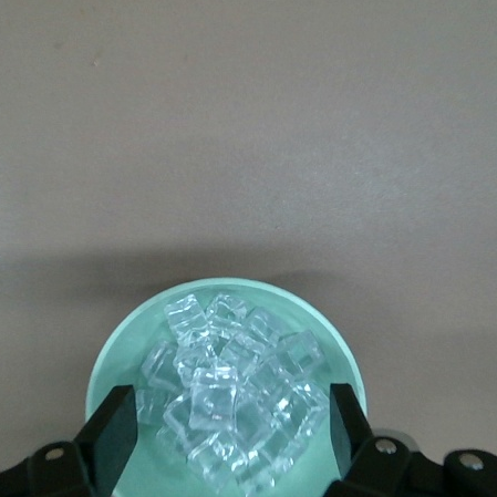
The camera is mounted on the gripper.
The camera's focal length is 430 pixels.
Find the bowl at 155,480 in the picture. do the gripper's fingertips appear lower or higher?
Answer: higher
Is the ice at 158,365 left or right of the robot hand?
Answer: left
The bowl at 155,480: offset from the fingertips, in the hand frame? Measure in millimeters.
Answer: left by 43 millimeters, down by 69 millimeters, forward by 51 millimeters
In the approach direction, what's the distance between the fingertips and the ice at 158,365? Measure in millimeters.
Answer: 62 millimeters
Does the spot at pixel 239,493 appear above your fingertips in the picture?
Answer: no
